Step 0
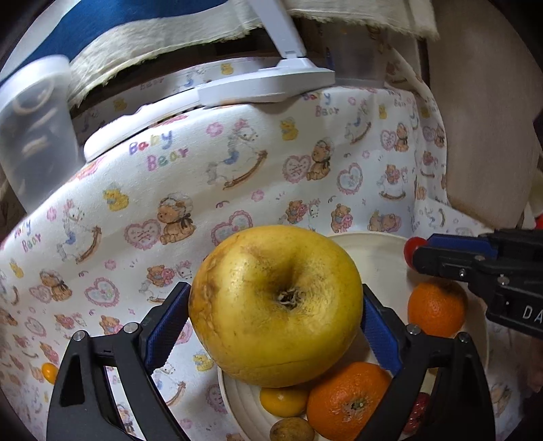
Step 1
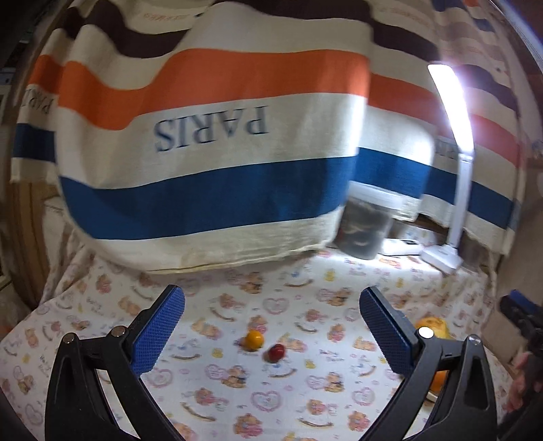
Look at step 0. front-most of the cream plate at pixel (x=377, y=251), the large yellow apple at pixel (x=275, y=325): The large yellow apple
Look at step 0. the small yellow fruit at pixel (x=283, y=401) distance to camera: 8 centimeters
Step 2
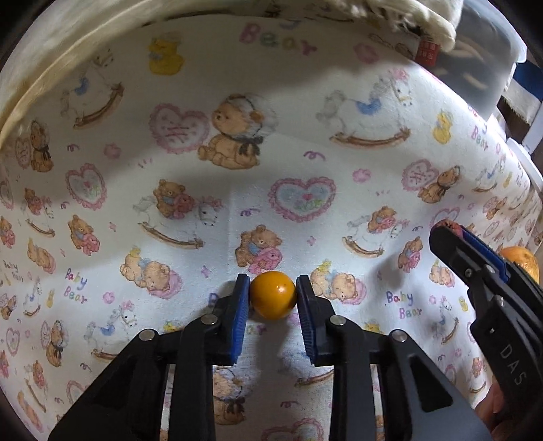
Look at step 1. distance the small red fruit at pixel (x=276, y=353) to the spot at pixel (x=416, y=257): 31 centimeters
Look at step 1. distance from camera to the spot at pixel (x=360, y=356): 27 centimeters
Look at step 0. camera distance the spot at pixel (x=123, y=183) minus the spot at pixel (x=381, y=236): -6 centimeters
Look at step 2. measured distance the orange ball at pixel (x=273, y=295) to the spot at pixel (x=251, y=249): 3 centimeters
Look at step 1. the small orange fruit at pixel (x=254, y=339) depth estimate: 26 centimeters
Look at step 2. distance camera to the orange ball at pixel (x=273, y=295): 11 centimeters
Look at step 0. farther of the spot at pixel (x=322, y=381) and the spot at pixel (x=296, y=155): The spot at pixel (x=296, y=155)
